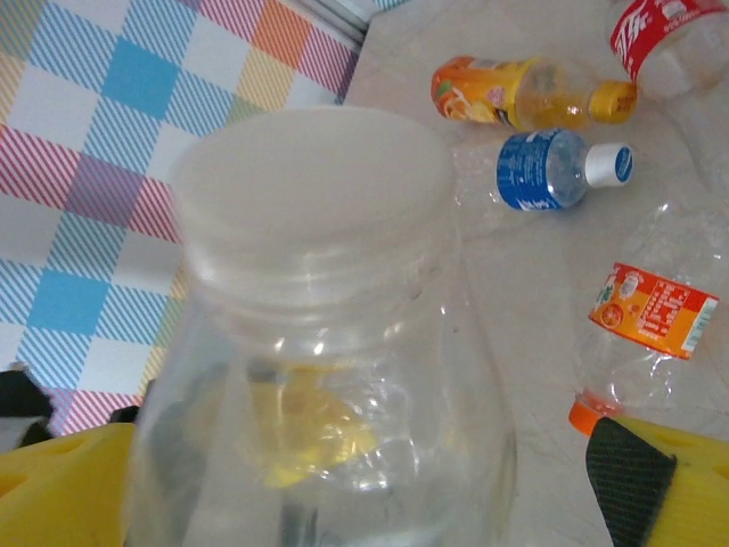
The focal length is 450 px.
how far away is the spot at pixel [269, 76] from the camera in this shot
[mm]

756mm.

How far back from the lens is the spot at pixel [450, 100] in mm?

452mm.

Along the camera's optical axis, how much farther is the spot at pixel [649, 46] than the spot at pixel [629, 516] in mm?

211mm.

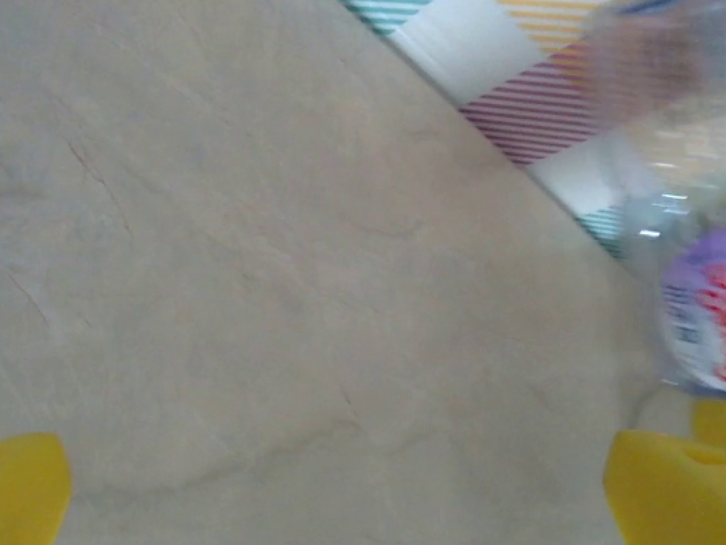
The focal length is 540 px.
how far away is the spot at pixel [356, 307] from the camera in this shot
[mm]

327mm.

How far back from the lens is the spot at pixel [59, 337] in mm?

219mm.

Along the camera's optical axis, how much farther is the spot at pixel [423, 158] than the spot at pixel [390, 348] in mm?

60mm.

